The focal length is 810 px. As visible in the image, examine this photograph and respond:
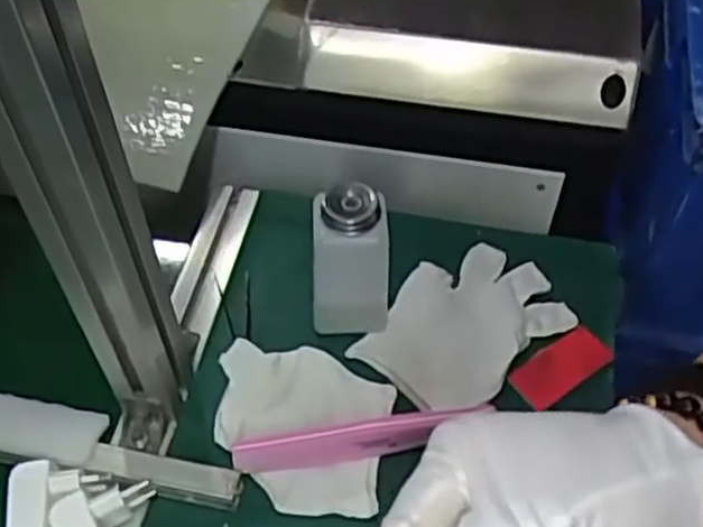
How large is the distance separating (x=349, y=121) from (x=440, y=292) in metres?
0.19

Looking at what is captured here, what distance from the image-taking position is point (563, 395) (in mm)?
575

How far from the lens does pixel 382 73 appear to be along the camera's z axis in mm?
971

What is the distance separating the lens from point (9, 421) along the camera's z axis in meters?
0.53

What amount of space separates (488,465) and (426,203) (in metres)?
0.57

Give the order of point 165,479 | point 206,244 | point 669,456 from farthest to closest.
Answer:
point 206,244 → point 165,479 → point 669,456

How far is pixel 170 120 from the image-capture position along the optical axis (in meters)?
0.70

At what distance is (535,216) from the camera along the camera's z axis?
79.2cm

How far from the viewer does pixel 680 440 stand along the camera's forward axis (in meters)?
0.26

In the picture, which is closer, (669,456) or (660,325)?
(669,456)

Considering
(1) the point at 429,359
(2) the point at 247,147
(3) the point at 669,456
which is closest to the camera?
(3) the point at 669,456

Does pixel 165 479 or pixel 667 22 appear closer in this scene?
pixel 165 479

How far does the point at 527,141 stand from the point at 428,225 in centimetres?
13.0

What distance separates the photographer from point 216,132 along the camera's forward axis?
76.8cm

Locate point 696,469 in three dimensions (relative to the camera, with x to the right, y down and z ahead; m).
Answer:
(0.110, 0.065, 0.257)

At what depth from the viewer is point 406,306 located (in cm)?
61.0

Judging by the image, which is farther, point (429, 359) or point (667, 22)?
point (667, 22)

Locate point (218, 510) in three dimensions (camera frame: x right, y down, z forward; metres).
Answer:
(-0.086, 0.160, 0.522)

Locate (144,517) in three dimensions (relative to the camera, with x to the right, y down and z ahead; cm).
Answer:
(-13.1, 16.1, 51.1)

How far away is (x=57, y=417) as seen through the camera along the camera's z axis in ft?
1.76

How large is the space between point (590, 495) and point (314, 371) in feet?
1.15

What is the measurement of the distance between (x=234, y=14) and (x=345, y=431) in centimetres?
47.2

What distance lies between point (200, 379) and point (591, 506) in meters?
0.39
